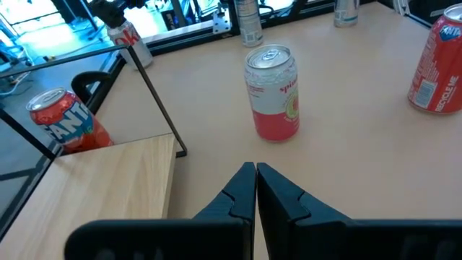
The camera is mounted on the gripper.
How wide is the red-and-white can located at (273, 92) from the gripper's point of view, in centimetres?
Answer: Close to 6.4 centimetres.
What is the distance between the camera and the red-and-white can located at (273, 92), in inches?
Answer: 10.9 inches.
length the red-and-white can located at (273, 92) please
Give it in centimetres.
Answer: Roughly 13.2 centimetres at its longest.
